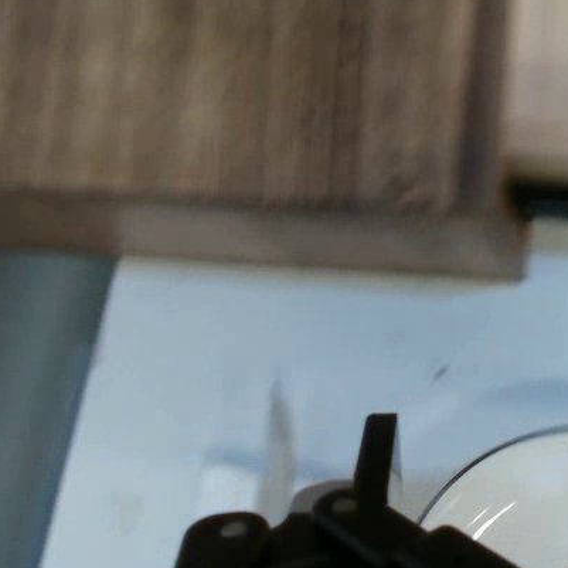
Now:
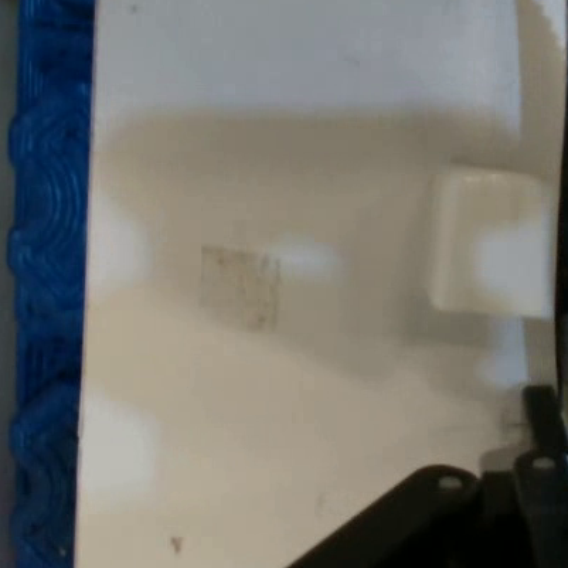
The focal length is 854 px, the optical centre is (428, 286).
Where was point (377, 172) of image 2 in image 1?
[185, 470]
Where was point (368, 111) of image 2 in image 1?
[185, 442]
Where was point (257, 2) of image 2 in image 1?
[148, 392]
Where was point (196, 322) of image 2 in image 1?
[94, 536]
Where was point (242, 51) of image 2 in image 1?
[138, 412]
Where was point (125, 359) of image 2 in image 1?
[59, 551]
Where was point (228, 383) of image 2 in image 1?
out of view
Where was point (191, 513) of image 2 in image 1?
out of view
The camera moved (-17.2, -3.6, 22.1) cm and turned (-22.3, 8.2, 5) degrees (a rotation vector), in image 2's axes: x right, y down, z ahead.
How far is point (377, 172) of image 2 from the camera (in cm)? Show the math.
Match in image 1: (185, 470)
Lens distortion: small
Without the rotation = (185, 470) rotated by (22.3, -8.2, -5) degrees = (52, 161)
Disparity in x = 52 − 377 = -325 px
Pixels from centre = 52 − 428 = -376 px
Depth = (focal length × move right − pixels from centre × move ahead) / disparity = (854 × (-17.2) − (-376) × 22.1) / (-325) = (-14688.8 − (-8309.6)) / (-325) = -6379.2 / (-325) = 19.6 cm
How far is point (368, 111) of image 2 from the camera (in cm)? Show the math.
Match in image 1: (185, 442)
Lens distortion: small
Without the rotation = (185, 442) rotated by (22.3, -8.2, -5) degrees = (46, 132)
Disparity in x = 46 − 368 = -322 px
Pixels from centre = 46 − 428 = -382 px
Depth = (focal length × move right − pixels from centre × move ahead) / disparity = (854 × (-17.2) − (-382) × 22.1) / (-322) = (-14688.8 − (-8442.2)) / (-322) = -6246.6 / (-322) = 19.4 cm
